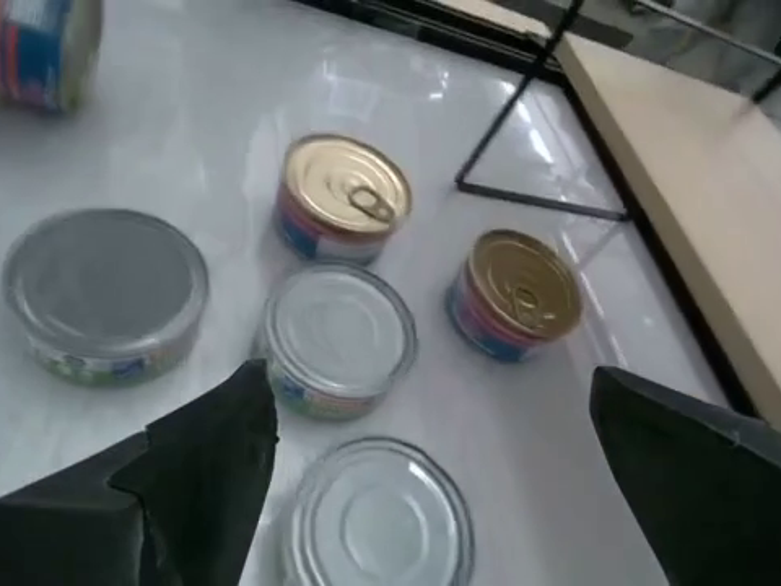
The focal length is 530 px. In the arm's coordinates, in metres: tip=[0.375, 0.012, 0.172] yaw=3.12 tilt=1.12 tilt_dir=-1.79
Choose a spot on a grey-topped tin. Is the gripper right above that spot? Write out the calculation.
Grey-topped tin: at (106, 293)
Spot straight below the gripper: (292, 564)
Gap right in the image ≈ -0.103 m
Gap up in the image ≈ 0.105 m
Image right, in the arm's axes = (cos(yaw), sin(yaw)) = (cos(3.12), sin(3.12)) = (-1.000, 0.022)
Image up, in the arm's axes = (-sin(yaw), cos(yaw)) = (-0.022, -1.000)
Move = gap right · image right + gap up · image up = -0.103 · (-1.000, 0.022) + 0.105 · (-0.022, -1.000) = (0.101, -0.107) m
Goal = tip + move = (0.375, 0.012) + (0.101, -0.107) = (0.476, -0.095) m
Length of the move = √(0.101² + (-0.107)²) = 0.147 m
Lined up (within 0.02 m)? 0.147 ≥ 0.02, so no
